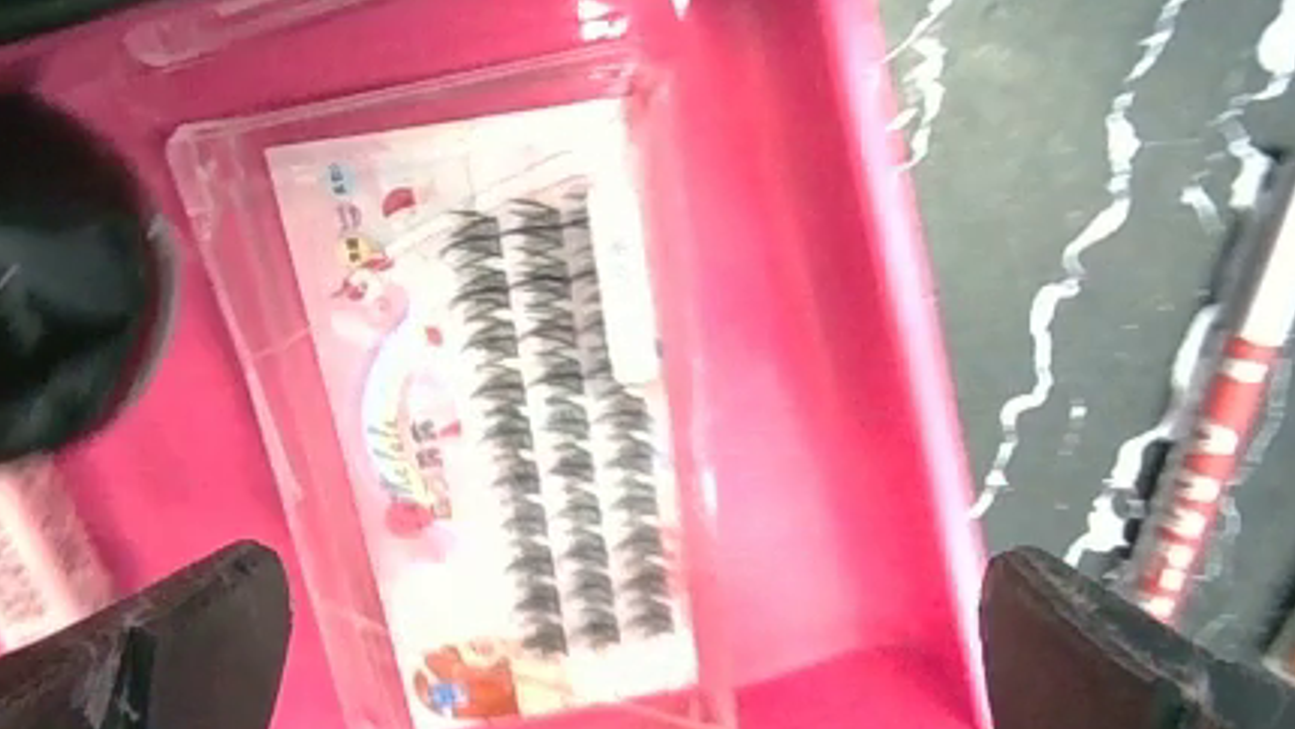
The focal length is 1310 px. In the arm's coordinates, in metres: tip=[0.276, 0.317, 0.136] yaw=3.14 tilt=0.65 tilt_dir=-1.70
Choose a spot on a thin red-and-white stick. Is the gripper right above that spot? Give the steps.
Thin red-and-white stick: at (1230, 411)
Going straight down, the gripper lands at: (604, 443)
Gap right in the picture ≈ 0.134 m
Gap up in the picture ≈ -0.011 m (as if seen from straight overhead; perspective puts the point's pixel above the landing spot)
Picture right, in the arm's axes = (cos(yaw), sin(yaw)) = (cos(3.14), sin(3.14)) = (-1.000, 0.002)
Picture up, in the arm's axes = (-sin(yaw), cos(yaw)) = (-0.002, -1.000)
Move = gap right × picture right + gap up × picture up = 0.134 × (-1.000, 0.002) + (-0.011) × (-0.002, -1.000) = (-0.134, 0.011) m
Target = tip + move = (0.276, 0.317) + (-0.134, 0.011) = (0.142, 0.328) m
Length of the move = √((-0.134)² + 0.011²) = 0.134 m
Lined up (within 0.02 m)? 0.134 ≥ 0.02, so no
